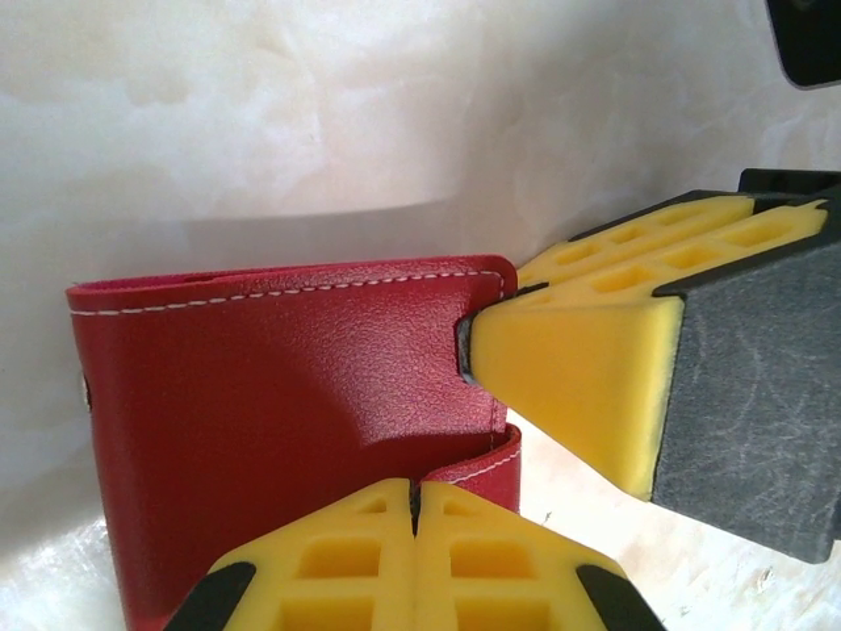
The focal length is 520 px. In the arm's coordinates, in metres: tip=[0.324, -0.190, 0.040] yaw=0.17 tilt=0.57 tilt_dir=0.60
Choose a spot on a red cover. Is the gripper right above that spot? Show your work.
Red cover: at (258, 393)
Where the gripper would land: (390, 483)
Error right in the picture ≈ -0.024 m
Error up in the picture ≈ 0.023 m
Picture right, in the arm's axes = (cos(yaw), sin(yaw)) = (cos(0.17), sin(0.17)) = (0.986, 0.169)
Picture up, in the arm's axes = (-sin(yaw), cos(yaw)) = (-0.169, 0.986)
Move = error right × picture right + error up × picture up = -0.024 × (0.986, 0.169) + 0.023 × (-0.169, 0.986) = (-0.028, 0.019) m
New position = tip + move = (0.324, -0.190) + (-0.028, 0.019) = (0.296, -0.171) m
Length of the move = √((-0.028)² + 0.019²) = 0.034 m
Lined up (within 0.02 m)? 0.034 ≥ 0.02, so no
